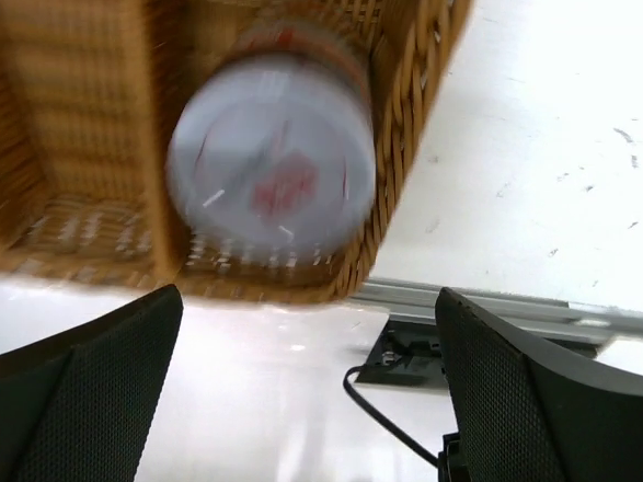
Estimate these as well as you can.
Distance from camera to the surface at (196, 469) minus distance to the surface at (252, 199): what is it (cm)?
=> 49.3 cm
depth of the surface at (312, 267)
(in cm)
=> 24.5 cm
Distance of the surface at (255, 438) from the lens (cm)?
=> 53.5 cm
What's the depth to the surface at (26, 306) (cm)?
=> 34.1 cm
